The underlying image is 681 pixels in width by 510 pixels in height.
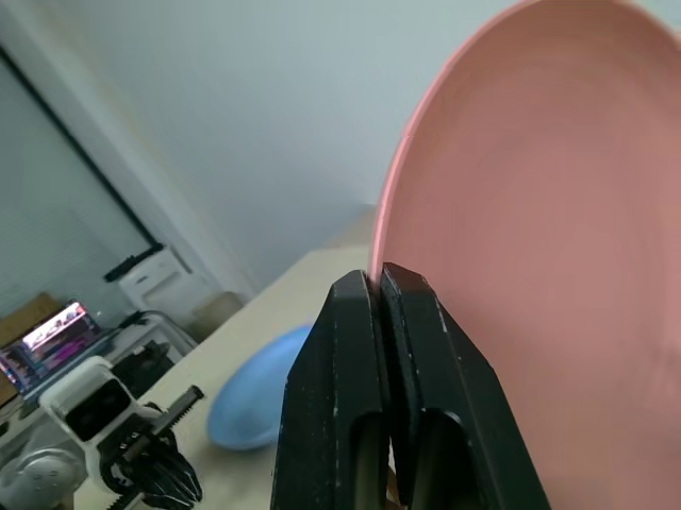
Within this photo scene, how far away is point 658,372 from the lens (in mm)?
149

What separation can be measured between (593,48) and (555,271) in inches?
2.91

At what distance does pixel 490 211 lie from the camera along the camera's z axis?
0.130 meters

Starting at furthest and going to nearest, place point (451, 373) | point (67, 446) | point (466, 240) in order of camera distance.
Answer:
point (67, 446) → point (466, 240) → point (451, 373)

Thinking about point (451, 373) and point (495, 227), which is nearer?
point (451, 373)

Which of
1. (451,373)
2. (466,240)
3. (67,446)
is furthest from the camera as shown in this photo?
(67,446)

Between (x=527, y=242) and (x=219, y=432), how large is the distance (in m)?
0.443

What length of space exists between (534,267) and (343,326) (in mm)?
91

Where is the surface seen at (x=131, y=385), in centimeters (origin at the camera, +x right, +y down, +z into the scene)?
(-15.7, 10.0, 32.1)

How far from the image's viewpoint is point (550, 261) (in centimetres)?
13.9

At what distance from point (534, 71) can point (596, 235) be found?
0.061 meters

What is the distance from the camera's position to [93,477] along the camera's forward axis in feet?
0.973

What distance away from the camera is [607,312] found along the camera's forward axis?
14.7cm

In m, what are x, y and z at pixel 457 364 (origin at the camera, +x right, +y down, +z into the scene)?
(0.019, 0.017, 0.065)

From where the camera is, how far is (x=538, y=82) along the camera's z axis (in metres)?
0.134

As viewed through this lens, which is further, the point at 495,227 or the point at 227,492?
the point at 227,492

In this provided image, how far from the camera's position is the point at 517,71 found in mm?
129

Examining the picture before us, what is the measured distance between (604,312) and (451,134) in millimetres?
87

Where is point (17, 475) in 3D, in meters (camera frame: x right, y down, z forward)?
(-0.262, 0.182, 0.343)

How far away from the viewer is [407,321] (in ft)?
0.233

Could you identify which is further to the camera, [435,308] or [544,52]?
[544,52]

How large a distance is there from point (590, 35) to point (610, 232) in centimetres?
6.7

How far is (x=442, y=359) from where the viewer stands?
0.214ft
